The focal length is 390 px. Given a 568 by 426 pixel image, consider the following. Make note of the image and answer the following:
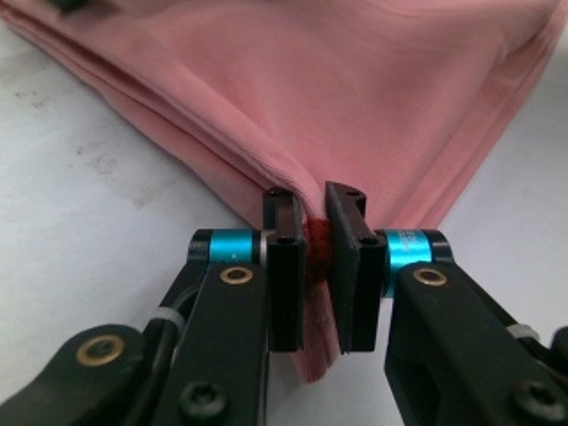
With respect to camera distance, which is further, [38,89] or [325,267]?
[38,89]

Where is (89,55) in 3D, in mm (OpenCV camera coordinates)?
(-64, -52, 126)

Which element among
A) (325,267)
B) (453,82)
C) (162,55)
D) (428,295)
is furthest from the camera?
(453,82)

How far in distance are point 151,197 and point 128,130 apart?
0.026 meters

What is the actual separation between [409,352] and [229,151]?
6.7cm

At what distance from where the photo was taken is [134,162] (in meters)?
0.124

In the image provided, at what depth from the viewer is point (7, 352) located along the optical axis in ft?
0.288

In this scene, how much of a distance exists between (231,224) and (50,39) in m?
0.096

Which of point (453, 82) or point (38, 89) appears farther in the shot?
point (453, 82)

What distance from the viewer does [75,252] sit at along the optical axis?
0.104m

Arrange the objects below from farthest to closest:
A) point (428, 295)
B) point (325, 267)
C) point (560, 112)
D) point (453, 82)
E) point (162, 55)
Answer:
point (560, 112)
point (453, 82)
point (162, 55)
point (325, 267)
point (428, 295)

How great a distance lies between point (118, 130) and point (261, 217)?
6.2 centimetres

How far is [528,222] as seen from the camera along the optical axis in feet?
0.505

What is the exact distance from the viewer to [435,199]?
14.1 centimetres

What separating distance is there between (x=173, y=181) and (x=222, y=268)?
2.35 inches

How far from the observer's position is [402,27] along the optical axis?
0.612 feet

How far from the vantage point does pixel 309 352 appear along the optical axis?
0.305 feet

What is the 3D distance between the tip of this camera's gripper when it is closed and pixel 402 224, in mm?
34

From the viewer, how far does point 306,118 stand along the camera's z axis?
0.456ft

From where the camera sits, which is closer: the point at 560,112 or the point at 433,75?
the point at 433,75

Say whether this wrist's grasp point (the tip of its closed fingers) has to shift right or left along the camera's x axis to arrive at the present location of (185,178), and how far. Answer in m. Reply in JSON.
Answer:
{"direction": "left", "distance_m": 0.038}

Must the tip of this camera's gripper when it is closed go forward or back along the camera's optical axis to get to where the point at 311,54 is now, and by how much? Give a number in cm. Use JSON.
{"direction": "forward", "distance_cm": 5.1}

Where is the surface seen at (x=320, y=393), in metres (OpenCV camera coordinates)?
(0.009, 0.047, 0.101)

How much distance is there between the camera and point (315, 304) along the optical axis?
0.094 m

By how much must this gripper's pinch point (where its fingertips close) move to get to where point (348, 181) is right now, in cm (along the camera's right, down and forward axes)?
(1.3, -1.7, 0.9)

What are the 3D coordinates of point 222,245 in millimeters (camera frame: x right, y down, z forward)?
(-13, 7, 81)

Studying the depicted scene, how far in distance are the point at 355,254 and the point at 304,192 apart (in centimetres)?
2.8
